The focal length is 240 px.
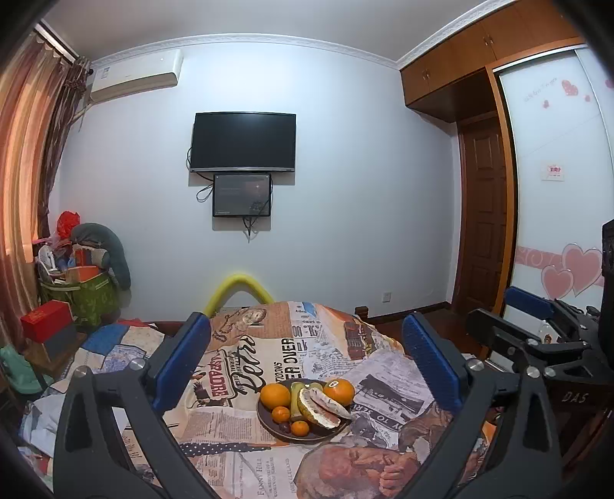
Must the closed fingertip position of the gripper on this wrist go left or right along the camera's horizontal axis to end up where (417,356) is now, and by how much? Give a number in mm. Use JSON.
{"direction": "right", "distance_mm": 51}

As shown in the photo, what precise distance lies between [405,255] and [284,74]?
6.176 feet

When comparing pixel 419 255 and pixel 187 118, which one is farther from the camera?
pixel 419 255

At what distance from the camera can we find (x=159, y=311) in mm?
1511

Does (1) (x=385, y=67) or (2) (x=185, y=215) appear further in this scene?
(1) (x=385, y=67)

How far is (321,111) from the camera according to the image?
1.634 meters

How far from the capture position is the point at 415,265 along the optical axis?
208.7cm

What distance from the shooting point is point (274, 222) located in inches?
65.78

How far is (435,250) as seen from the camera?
213.5 centimetres

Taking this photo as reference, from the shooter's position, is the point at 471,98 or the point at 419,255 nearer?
the point at 471,98

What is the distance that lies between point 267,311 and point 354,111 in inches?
66.72

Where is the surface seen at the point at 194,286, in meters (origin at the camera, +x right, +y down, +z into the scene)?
(-0.829, 0.281, 1.571)

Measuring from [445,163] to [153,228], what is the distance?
2.713 meters

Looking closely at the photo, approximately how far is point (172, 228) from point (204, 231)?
0.810 ft

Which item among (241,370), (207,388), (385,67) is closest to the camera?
(207,388)

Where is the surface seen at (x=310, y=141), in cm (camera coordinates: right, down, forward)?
(2.2, -79.6, 165.3)

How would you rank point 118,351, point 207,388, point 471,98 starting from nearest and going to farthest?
point 207,388
point 118,351
point 471,98

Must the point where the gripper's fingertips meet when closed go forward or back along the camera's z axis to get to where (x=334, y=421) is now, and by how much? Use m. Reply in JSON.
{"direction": "forward", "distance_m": 0.216}

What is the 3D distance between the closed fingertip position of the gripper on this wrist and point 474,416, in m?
0.102

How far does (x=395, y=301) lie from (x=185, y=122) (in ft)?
7.680

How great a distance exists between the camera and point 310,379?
0.507 meters

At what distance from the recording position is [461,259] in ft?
6.770

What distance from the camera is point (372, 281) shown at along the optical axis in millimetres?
1973

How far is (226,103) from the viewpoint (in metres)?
1.439

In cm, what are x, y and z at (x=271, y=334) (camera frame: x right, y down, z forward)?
(-12.1, 29.3, 75.0)

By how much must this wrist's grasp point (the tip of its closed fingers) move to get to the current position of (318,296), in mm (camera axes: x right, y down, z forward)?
(84, 353, 1719)

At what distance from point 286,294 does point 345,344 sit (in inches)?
42.87
